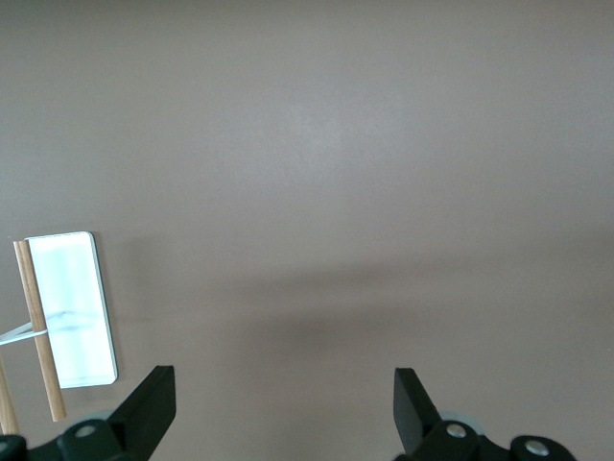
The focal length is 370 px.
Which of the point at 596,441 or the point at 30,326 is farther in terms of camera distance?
the point at 596,441

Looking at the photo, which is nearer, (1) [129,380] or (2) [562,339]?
(2) [562,339]

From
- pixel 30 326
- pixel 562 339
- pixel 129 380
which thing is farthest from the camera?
pixel 129 380

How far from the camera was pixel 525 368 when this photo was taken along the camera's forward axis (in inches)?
21.56

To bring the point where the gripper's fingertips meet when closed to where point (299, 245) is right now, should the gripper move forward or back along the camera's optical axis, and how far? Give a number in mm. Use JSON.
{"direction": "forward", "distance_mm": 379}

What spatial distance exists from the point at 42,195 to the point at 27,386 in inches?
12.06

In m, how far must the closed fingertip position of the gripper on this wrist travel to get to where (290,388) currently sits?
0.440

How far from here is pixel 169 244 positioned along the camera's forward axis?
552 millimetres

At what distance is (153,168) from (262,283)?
23.2 centimetres

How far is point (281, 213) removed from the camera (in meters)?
0.539

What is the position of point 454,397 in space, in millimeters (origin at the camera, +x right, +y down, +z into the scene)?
(218, 245, 557)

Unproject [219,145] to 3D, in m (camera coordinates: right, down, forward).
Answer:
(-0.130, -0.128, 0.533)

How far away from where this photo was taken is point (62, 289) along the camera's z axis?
0.560 meters

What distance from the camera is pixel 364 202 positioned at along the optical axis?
0.532 metres

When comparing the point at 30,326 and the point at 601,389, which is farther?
the point at 601,389

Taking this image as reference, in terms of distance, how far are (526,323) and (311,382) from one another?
330 mm

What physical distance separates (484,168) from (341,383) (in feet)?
1.241

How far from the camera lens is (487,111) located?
0.511m

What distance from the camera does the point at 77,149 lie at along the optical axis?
0.543m

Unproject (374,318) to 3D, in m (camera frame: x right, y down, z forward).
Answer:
(0.096, 0.124, 0.550)

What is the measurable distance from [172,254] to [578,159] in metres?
0.595

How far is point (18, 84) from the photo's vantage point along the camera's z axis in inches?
21.13

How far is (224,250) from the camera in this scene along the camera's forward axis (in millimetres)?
549

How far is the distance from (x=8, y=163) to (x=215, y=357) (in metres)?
0.424

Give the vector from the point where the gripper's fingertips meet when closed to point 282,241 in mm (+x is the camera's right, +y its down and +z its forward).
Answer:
(-30, -52, 380)

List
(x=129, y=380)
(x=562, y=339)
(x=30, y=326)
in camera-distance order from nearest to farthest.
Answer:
(x=30, y=326)
(x=562, y=339)
(x=129, y=380)

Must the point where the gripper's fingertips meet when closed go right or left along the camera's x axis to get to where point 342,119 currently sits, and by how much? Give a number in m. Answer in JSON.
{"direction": "right", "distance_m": 0.057}
